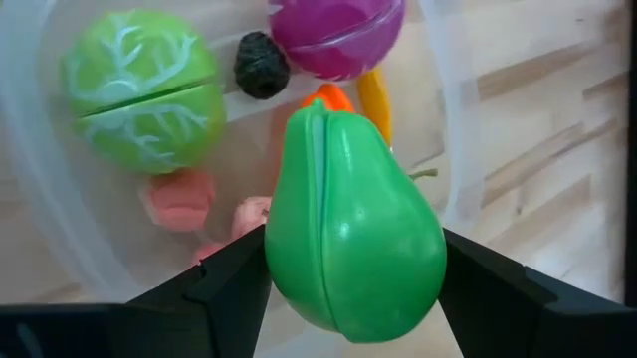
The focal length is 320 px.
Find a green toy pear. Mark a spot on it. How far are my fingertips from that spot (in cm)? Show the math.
Where the fingertips would meet: pixel (351, 238), depth ≈ 11.0 cm
Green toy pear: pixel (348, 225), depth ≈ 7.6 cm
Ahead = object depth - fingertip depth = 7.6 - 11.0 = -3.4 cm
Right of the fingertips ≈ -0.4 cm
Down from the fingertips ≈ -0.9 cm
Distance = sqrt(ahead^2 + right^2 + down^2) = sqrt((-3.4)^2 + (-0.4)^2 + (-0.9)^2) = 3.5 cm
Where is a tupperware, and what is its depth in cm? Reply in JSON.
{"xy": [41, 199], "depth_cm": 12.4}
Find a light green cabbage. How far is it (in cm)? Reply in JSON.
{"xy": [144, 89], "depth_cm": 9.6}
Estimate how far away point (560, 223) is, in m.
0.32
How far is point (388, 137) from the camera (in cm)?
18.0
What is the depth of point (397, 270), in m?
0.08
